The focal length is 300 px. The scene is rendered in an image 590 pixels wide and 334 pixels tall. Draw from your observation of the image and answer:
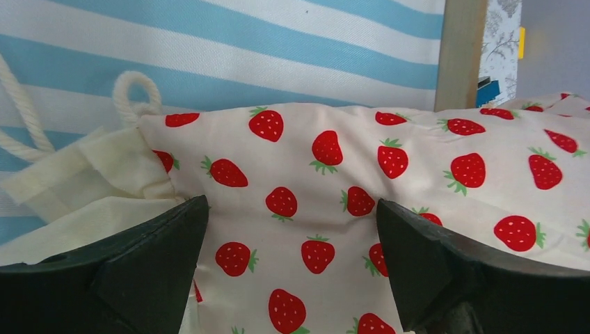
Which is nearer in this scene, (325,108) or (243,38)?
(325,108)

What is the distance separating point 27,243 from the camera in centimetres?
12.8

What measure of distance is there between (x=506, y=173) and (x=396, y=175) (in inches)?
2.05

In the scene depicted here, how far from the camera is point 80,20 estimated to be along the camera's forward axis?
0.448 ft

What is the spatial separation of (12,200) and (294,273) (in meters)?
0.13

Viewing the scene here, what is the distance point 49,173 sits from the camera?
5.20 inches

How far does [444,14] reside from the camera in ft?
0.76

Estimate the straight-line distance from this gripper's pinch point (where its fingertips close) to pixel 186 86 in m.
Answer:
0.09

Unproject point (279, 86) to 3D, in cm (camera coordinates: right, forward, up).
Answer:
(-1.1, 18.3, 5.1)

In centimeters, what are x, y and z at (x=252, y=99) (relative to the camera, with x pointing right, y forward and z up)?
(-2.6, 17.6, 4.2)

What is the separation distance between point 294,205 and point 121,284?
79mm

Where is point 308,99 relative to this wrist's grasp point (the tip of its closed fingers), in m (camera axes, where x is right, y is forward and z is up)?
(0.010, 0.043, 0.064)

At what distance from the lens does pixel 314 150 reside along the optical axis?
13.6cm

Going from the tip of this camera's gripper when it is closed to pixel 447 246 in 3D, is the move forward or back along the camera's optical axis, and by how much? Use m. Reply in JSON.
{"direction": "back", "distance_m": 0.064}

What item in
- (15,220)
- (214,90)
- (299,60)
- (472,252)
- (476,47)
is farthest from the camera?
(476,47)

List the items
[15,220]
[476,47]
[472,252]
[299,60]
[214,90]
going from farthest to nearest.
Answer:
[476,47], [299,60], [214,90], [15,220], [472,252]

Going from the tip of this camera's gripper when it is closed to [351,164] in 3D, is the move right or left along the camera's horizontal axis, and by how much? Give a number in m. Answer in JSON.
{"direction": "right", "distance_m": 0.027}

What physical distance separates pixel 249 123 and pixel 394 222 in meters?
0.08

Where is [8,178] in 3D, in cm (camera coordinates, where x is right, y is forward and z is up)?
(-12.2, 12.6, -0.3)

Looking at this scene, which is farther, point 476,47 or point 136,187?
point 476,47

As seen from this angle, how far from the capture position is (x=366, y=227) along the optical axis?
0.14 m

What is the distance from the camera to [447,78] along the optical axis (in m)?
0.23

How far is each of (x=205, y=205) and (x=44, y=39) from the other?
10.2cm

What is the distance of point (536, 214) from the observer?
5.18 inches

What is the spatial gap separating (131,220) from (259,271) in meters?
0.06

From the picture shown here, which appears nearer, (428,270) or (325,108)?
(428,270)

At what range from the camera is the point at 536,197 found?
0.13 meters
